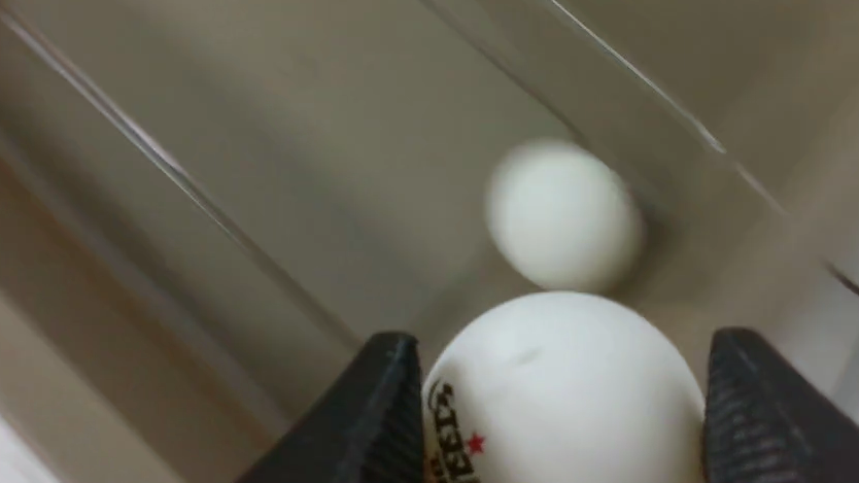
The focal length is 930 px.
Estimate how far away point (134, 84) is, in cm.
28.5
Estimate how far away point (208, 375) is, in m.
0.248
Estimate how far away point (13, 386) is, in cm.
16.4
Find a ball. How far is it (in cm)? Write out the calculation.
Pixel: (559, 207)
Edge pixels: (521, 272), (604, 164)
Size in the image = sqrt((604 - 521)**2 + (272 - 164)**2) = 136 px
Real size ~ 3.9 cm
Distance from the camera = focal length * real size / size in the image = 930 * 3.9 / 136 = 26.7 cm
